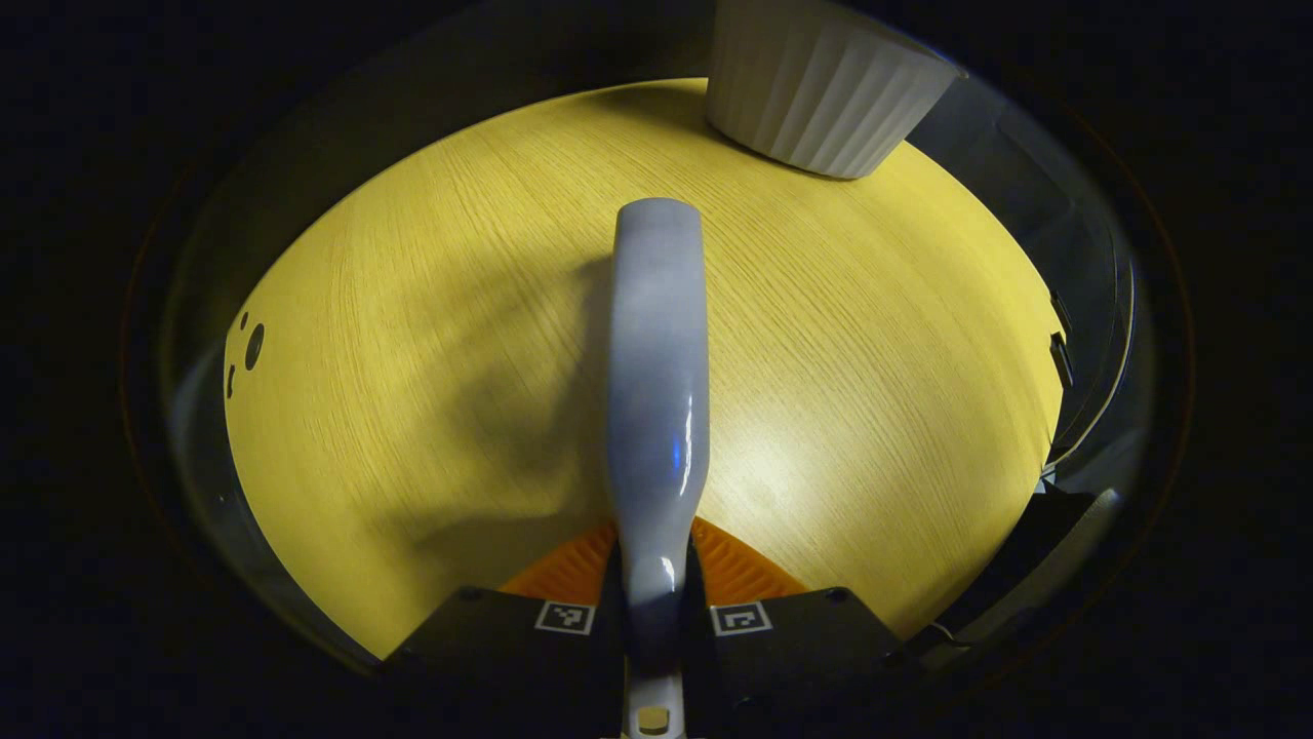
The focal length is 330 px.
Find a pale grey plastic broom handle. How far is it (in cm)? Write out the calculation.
Position in the image: (659, 299)
Edge pixels: (608, 467), (707, 467)
Apparent size = 707 - 608 = 99 px
Actual size ≈ 3.1 cm
Distance = focal length × actual size / apparent size = 330 × 3.1 / 99 = 10.3 cm
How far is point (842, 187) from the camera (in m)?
0.221
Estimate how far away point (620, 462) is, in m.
0.097
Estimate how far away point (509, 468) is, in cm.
14.1
